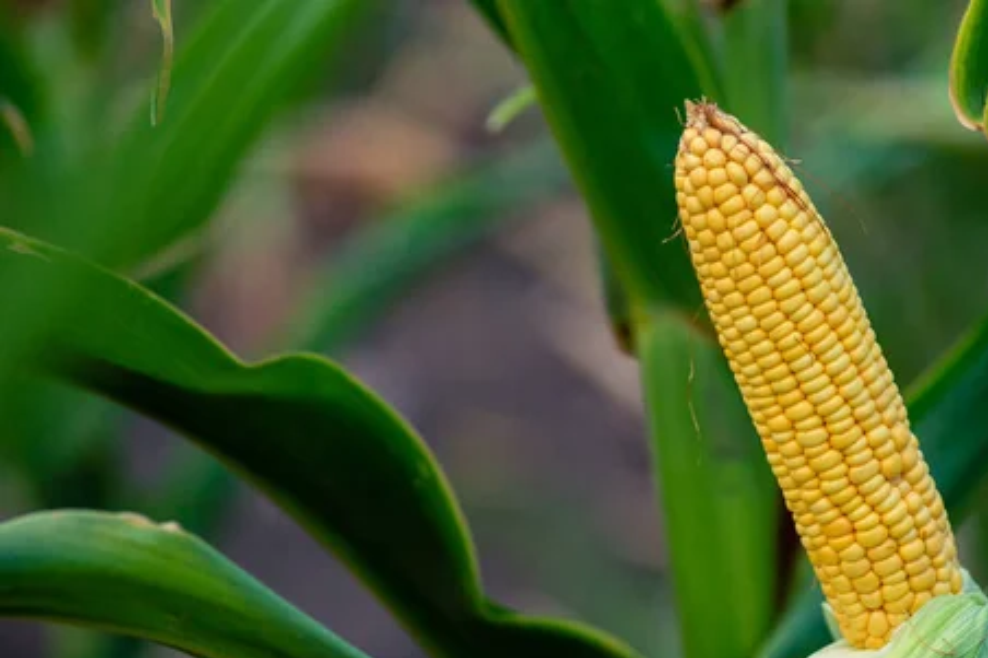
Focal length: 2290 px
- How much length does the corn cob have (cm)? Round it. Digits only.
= 17
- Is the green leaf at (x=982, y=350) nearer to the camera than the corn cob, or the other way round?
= corn cob
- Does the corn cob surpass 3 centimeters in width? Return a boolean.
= true
